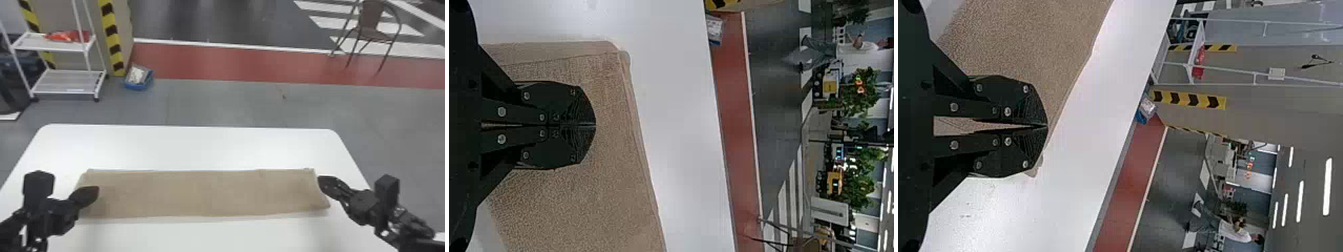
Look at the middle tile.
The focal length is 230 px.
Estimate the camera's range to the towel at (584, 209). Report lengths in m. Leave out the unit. 0.243
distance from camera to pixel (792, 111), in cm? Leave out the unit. 514.9
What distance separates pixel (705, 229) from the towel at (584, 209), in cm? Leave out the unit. 28.2
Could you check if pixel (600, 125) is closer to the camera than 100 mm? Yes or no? no
